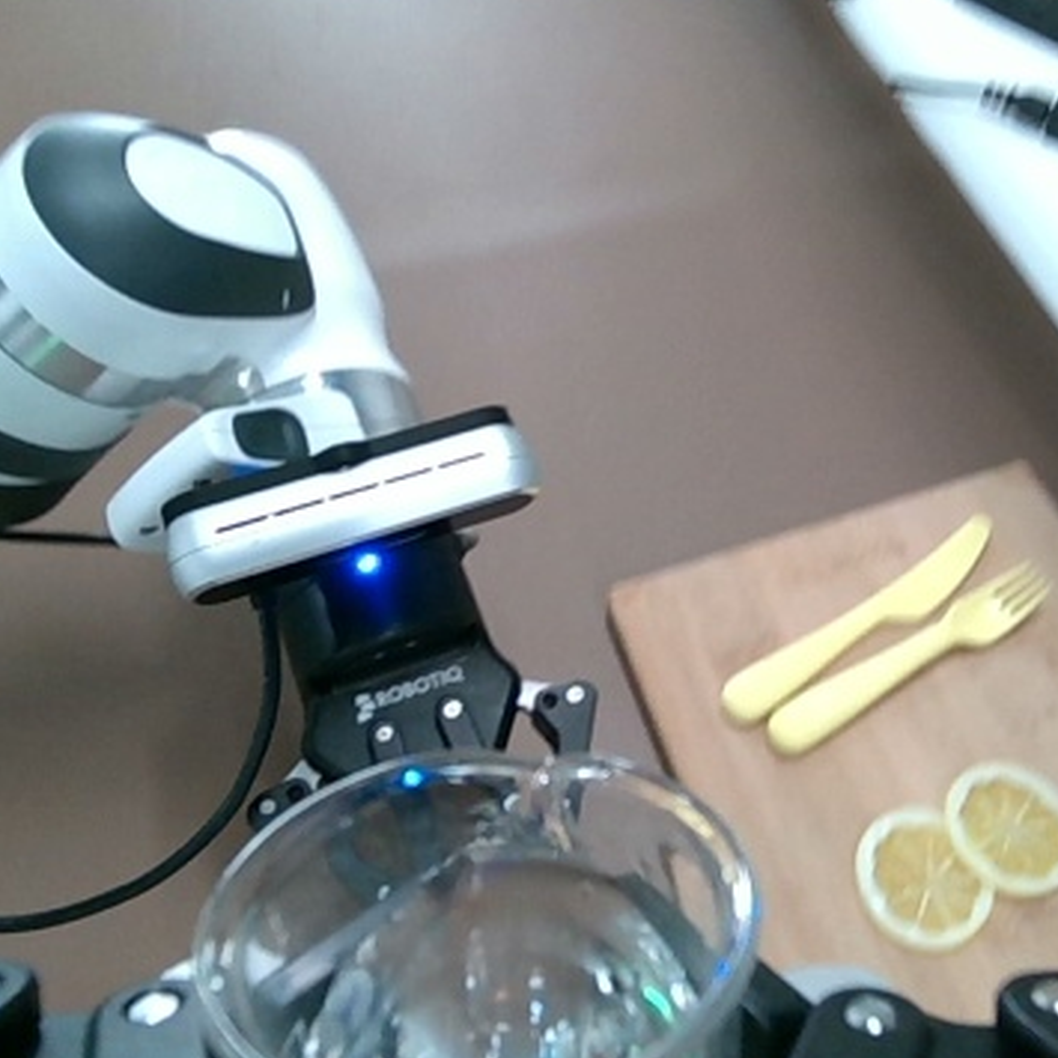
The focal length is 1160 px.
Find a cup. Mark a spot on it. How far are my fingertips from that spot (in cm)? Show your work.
Where the fingertips would meet: at (548, 904), depth ~ 16.4 cm
Cup: at (475, 964), depth ~ 13.4 cm
Forward = object depth - fingertip depth = 13.4 - 16.4 = -3.0 cm
Right of the fingertips ~ -0.7 cm
Down from the fingertips ~ -0.4 cm
Distance = sqrt(forward**2 + right**2 + down**2) = sqrt((-3.0)**2 + (-0.7)**2 + (-0.4)**2) = 3.1 cm
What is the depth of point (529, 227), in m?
0.767
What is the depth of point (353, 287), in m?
0.425
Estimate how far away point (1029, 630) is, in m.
0.557
